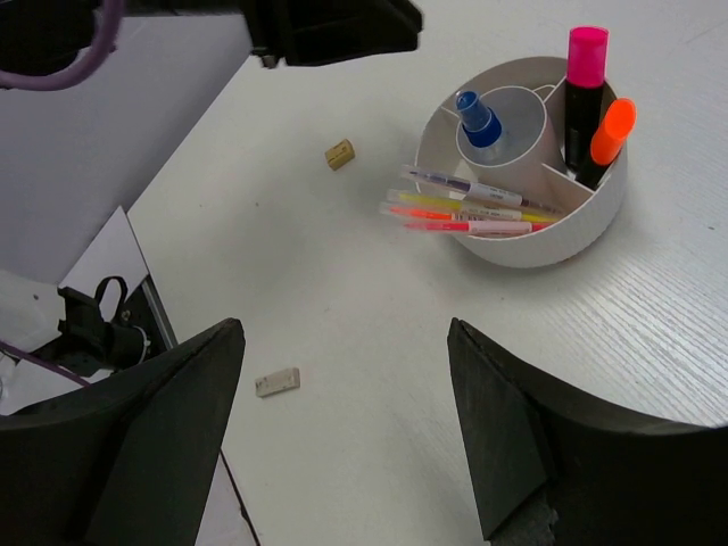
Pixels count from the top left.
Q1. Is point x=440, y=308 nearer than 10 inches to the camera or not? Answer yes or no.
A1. No.

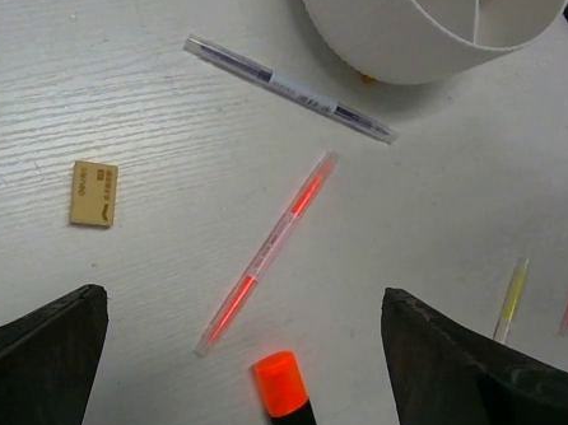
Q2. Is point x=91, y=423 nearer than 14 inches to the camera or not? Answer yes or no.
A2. Yes.

